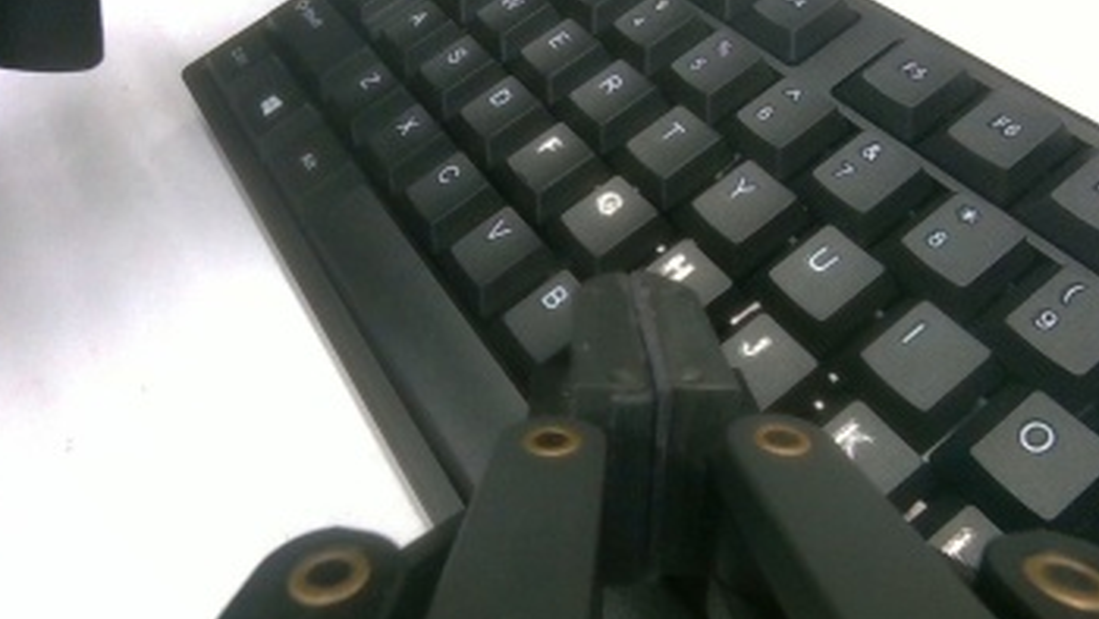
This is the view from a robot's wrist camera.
distant one of the space bar at pixel (x=463, y=400), the keyboard = the keyboard
width (the key at pixel (x=830, y=284)) = 0.6 inches
